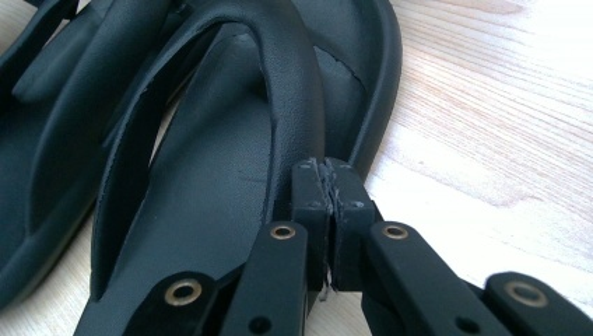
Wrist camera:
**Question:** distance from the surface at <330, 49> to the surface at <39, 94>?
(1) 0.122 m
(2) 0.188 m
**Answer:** 2

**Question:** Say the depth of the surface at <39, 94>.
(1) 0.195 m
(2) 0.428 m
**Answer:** 1

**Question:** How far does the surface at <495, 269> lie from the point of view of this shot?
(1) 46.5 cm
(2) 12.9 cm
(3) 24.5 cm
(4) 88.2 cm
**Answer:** 2

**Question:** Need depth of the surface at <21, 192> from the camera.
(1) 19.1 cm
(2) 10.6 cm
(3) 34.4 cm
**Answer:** 1

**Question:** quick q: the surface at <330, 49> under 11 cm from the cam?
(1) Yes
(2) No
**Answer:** 2

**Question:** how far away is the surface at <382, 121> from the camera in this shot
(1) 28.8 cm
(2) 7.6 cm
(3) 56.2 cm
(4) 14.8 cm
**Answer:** 4

